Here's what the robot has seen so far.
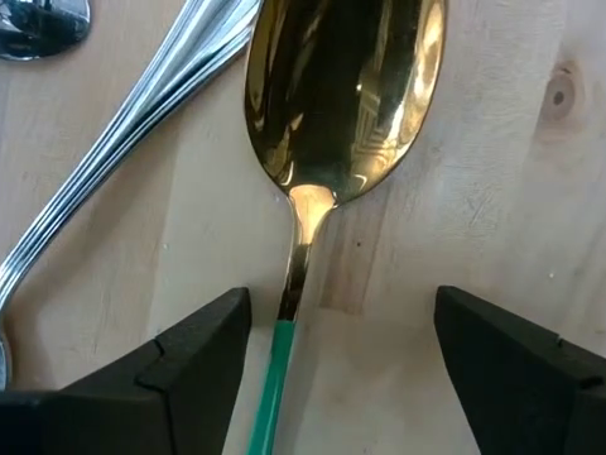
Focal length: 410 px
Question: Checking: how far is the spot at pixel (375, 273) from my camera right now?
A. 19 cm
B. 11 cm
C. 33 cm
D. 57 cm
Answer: B.

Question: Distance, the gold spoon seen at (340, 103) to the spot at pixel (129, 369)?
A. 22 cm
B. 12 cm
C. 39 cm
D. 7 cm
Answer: D.

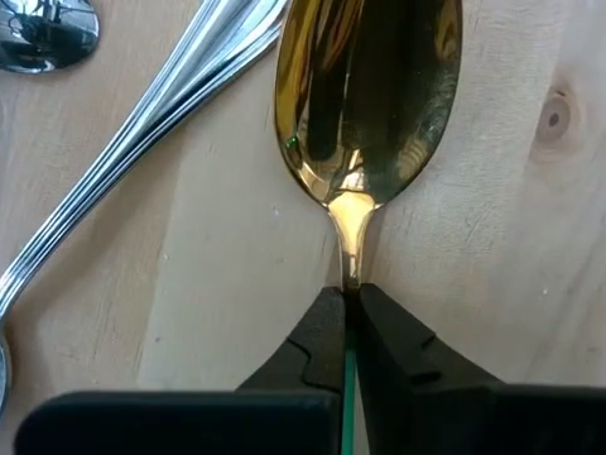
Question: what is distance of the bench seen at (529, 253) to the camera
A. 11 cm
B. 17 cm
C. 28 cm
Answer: A.

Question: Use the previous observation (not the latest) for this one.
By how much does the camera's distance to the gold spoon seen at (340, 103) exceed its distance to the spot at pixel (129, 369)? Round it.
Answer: 3 cm.

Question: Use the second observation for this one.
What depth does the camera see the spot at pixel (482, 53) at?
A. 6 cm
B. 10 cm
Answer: B.

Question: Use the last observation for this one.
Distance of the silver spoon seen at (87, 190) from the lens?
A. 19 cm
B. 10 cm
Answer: B.

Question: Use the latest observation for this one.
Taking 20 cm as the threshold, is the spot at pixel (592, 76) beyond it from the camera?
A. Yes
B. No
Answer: B.

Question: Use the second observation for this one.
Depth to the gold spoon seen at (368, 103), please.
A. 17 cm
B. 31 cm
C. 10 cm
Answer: C.

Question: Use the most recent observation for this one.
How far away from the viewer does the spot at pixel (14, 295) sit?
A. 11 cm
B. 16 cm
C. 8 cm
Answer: A.

